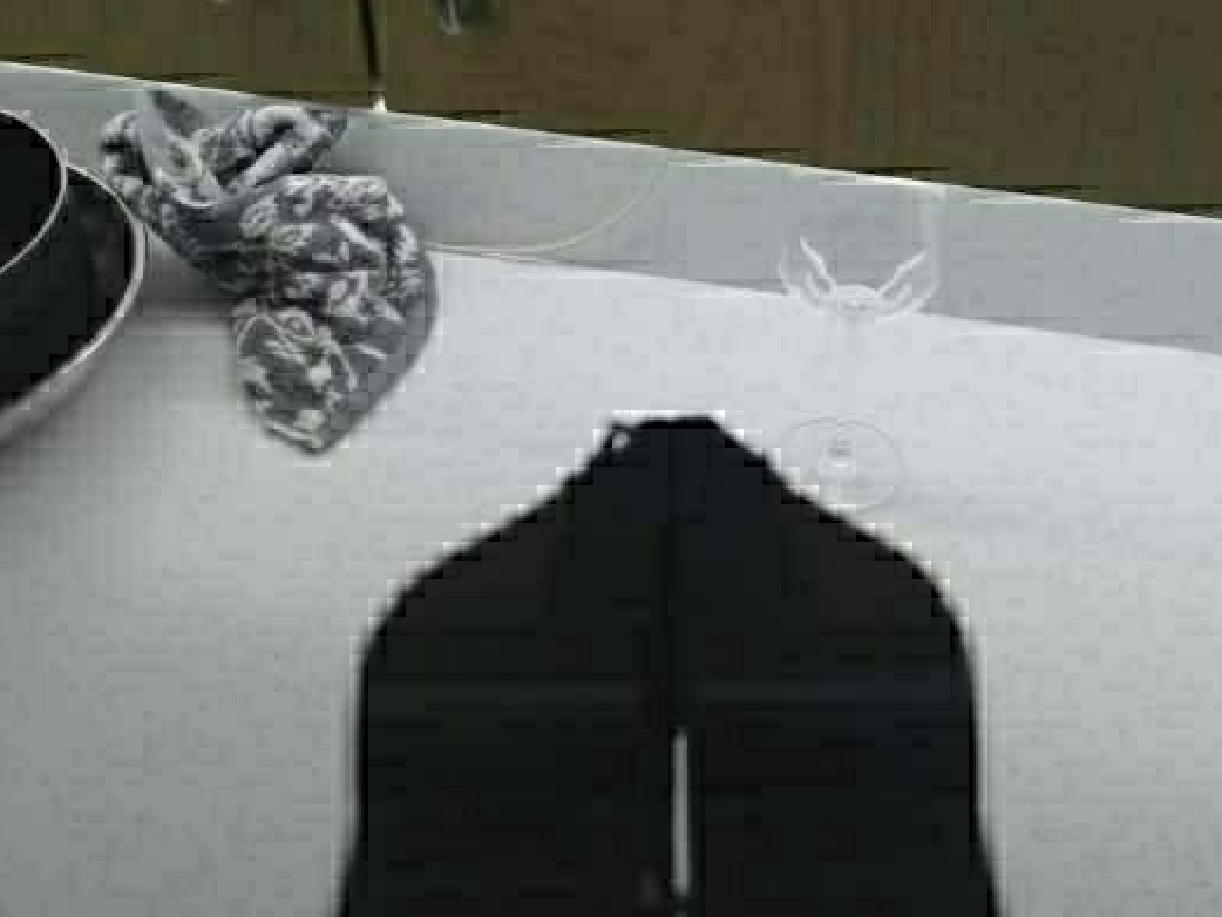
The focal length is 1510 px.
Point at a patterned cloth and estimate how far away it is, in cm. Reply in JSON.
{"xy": [317, 256], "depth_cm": 82.4}
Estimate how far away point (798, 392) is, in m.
0.834
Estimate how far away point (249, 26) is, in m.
0.436
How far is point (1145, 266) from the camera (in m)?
0.820
